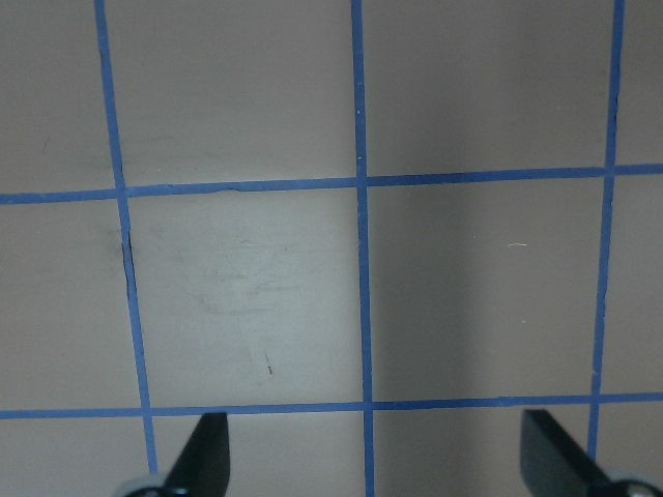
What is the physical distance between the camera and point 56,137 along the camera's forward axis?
0.471 m

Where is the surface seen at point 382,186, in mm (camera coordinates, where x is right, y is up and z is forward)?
(46, 60, 472)

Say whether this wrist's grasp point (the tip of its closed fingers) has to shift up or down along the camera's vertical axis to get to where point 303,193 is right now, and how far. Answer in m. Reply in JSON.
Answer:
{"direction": "up", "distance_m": 0.113}

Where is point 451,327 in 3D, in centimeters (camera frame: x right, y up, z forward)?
(11.9, -8.3, 49.6)

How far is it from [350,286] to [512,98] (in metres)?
0.239

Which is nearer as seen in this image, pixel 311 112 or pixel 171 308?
pixel 311 112

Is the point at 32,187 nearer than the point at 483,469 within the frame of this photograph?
Yes

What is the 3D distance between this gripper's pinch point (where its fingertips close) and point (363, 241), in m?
0.329

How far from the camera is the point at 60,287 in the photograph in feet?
1.634

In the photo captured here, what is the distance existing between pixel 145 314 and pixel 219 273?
91 millimetres

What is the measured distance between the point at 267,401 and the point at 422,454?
0.178m

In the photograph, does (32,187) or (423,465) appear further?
(423,465)

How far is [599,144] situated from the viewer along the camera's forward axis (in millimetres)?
460

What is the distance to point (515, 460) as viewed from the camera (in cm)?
52.1

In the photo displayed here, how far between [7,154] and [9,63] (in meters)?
0.087

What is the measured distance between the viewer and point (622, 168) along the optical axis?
46.3cm

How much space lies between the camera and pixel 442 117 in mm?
459

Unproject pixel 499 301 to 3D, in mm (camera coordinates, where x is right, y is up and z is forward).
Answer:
(167, -55, 489)

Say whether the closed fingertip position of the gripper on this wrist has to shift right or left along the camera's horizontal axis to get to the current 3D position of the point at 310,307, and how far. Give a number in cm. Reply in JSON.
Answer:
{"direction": "left", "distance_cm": 3.9}

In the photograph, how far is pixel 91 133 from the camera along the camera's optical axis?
46.9 centimetres

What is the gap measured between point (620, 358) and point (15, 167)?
0.647 metres

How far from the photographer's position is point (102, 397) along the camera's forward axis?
51.9 centimetres

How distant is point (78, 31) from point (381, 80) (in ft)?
0.957

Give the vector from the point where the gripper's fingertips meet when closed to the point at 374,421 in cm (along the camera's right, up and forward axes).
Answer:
(3.0, -12.9, 35.6)

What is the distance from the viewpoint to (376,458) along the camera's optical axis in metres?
0.524
